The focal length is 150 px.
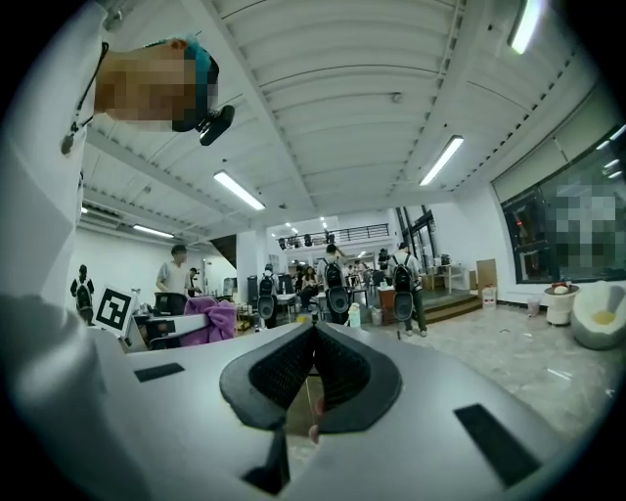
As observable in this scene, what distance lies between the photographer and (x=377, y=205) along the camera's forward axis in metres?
3.359

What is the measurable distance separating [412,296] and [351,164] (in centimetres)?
232.5

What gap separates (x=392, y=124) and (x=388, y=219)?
3.556 meters

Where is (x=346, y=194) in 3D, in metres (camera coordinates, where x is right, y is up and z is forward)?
(0.731, 1.256, 3.160)

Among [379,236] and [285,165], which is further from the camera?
[379,236]

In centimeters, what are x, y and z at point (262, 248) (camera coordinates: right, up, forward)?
(-134.3, 5.4, 373.4)

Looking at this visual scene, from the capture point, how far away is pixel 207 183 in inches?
83.77

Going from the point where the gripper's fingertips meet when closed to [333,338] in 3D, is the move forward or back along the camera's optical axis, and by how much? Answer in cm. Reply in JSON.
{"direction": "back", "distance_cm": 2.0}

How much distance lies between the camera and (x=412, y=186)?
282.8 cm

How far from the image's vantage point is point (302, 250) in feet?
14.473

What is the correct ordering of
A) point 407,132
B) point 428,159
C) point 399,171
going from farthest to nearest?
point 399,171, point 428,159, point 407,132

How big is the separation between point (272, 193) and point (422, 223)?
4.622 m

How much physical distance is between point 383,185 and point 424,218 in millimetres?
2460

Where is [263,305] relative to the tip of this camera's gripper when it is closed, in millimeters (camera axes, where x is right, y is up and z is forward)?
(-1013, -1071, 2689)

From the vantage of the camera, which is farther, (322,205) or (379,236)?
(379,236)

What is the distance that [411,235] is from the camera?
14.835ft

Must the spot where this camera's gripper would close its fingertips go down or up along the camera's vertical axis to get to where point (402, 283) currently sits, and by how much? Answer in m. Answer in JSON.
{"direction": "down", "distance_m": 0.467}

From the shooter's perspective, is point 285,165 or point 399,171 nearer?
point 285,165

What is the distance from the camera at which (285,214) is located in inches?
147.55

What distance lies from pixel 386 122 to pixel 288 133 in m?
1.223

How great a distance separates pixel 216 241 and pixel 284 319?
10.545 feet

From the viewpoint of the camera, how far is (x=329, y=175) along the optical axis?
96.87 inches

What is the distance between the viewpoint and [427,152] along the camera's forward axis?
5.754 ft

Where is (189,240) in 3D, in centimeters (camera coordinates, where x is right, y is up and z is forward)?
(-395.0, 31.4, 386.0)

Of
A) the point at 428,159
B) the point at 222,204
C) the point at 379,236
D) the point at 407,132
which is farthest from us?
the point at 379,236

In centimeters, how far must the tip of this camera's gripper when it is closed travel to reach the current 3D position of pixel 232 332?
18.8

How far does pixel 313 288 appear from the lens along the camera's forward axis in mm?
3893
